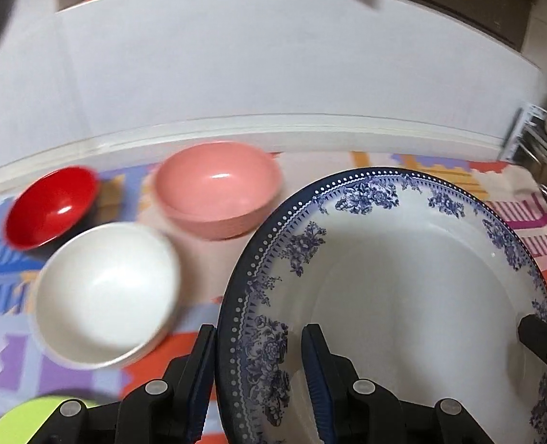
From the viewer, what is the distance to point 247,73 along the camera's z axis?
0.313 meters

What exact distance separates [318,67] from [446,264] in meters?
0.273

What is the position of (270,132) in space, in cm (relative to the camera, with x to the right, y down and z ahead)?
(-0.3, -11.3, 36.1)

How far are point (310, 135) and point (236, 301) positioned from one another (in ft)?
0.992

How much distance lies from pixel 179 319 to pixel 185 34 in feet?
0.946

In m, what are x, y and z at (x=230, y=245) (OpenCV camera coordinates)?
(-0.041, 0.023, 0.280)

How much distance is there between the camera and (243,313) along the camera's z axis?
111mm

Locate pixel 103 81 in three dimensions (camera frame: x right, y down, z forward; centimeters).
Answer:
(-19.2, -17.1, 27.4)

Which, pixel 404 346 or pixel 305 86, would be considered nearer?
pixel 404 346

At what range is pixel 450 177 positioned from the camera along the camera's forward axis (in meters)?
0.398

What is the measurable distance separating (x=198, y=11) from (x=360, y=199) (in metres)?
0.261

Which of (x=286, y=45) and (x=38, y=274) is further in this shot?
(x=286, y=45)

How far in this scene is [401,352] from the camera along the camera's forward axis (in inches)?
5.02

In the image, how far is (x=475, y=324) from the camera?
0.138 m

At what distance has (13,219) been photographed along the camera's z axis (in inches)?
8.68

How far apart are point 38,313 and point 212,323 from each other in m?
0.144

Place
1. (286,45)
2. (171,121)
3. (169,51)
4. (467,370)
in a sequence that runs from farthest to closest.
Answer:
(171,121) → (286,45) → (169,51) → (467,370)

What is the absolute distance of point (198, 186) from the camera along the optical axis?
1.021 ft

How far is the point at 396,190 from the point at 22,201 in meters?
0.353

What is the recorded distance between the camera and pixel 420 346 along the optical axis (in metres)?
0.131

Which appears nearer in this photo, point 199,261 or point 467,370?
point 467,370

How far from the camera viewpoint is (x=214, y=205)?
1.010ft

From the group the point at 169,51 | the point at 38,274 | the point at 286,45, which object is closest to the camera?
the point at 38,274
